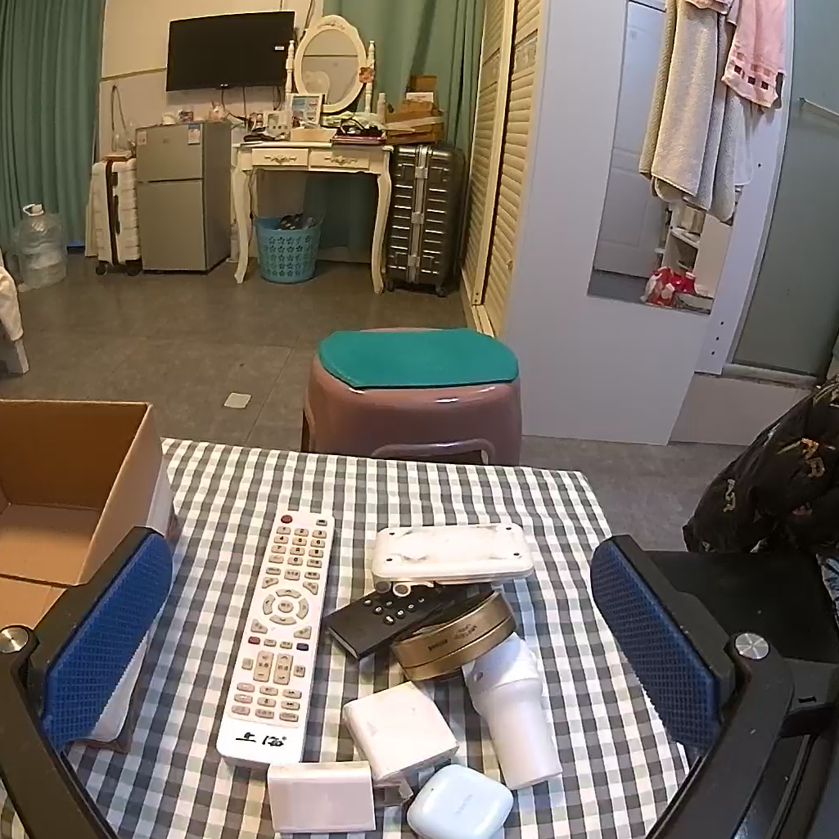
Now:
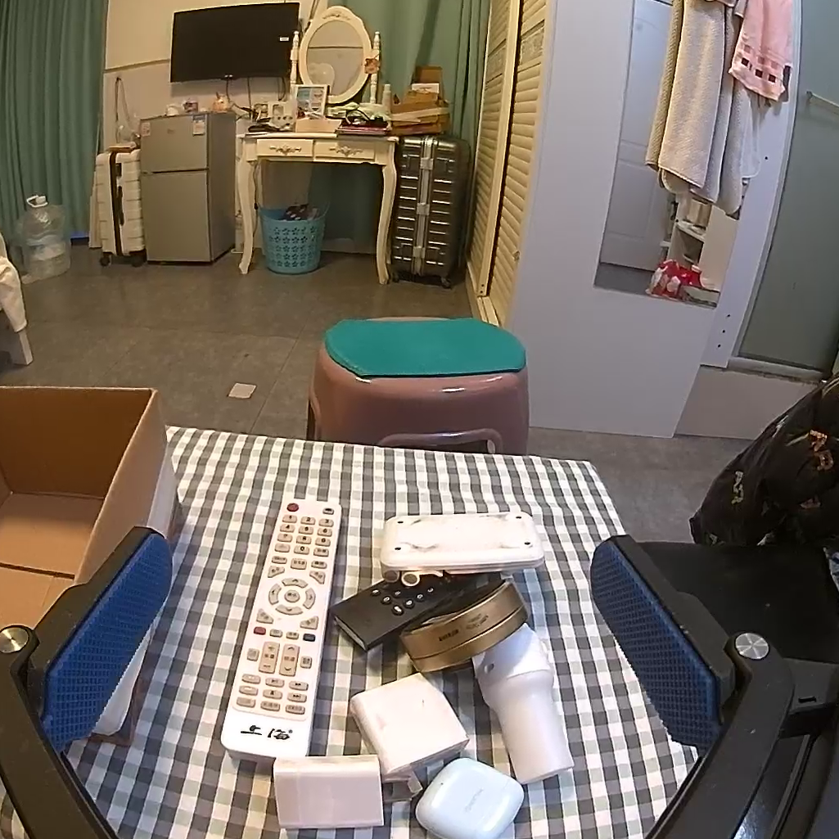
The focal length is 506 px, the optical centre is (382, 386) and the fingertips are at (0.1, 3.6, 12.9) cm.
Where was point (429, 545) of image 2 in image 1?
[420, 556]
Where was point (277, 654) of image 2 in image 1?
[271, 663]
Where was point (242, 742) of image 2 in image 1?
[237, 748]
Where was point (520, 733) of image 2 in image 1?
[509, 740]
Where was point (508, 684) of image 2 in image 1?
[497, 692]
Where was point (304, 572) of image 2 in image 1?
[297, 583]
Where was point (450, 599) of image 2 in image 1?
[441, 609]
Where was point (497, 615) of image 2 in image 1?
[485, 625]
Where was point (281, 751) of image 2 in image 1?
[275, 758]
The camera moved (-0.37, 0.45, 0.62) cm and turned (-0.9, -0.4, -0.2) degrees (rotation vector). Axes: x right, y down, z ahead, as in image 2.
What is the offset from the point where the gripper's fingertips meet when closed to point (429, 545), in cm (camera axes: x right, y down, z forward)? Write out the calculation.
Same point in image 1: (420, 556)
Lens distortion: small
Without the rotation = (420, 556) rotated by (0.9, 0.4, 0.2) degrees = (423, 547)
Shift in x = 423 - 429 = -6 px, too small to triangulate
Depth by eye ≈ 32.2 cm
Right of the camera ≈ 3.1 cm
Down from the camera ≈ 10.5 cm
Offset = (right, down, depth) - fingertips = (3.1, 10.5, 32.2) - (0.1, 3.6, 12.9) = (3.0, 6.9, 19.3) cm
Would the fingertips close on that exact spot? no
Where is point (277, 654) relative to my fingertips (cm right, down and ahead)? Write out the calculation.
Same point in image 1: (271, 663)
Lens distortion: too large to triangulate
Depth by eye ≈ 27.0 cm
Right of the camera ≈ -6.4 cm
Down from the camera ≈ 16.2 cm
Offset = (right, down, depth) - fingertips = (-6.4, 16.2, 27.0) - (0.1, 3.6, 12.9) = (-6.5, 12.6, 14.1) cm
Would the fingertips close on that exact spot? no
